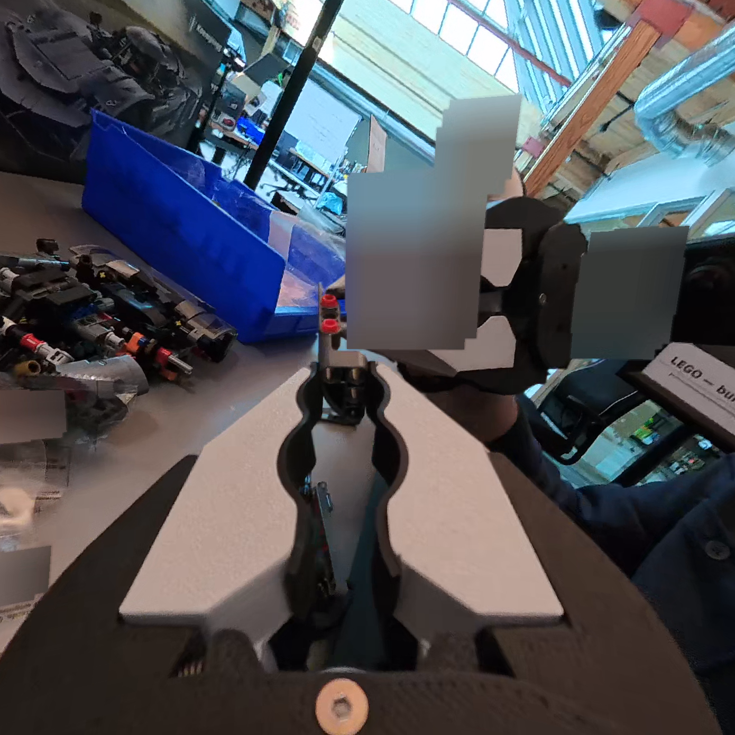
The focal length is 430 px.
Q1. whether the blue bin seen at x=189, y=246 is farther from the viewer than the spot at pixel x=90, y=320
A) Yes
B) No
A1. A

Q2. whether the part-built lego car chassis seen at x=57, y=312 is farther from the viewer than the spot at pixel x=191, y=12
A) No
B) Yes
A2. A

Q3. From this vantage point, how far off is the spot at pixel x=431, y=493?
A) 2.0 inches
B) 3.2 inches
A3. B

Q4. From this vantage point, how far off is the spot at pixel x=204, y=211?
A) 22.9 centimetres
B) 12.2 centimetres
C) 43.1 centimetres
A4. C

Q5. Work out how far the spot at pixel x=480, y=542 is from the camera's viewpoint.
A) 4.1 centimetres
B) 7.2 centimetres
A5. B

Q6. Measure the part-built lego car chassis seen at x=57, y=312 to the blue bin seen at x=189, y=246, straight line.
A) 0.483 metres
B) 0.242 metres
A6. B

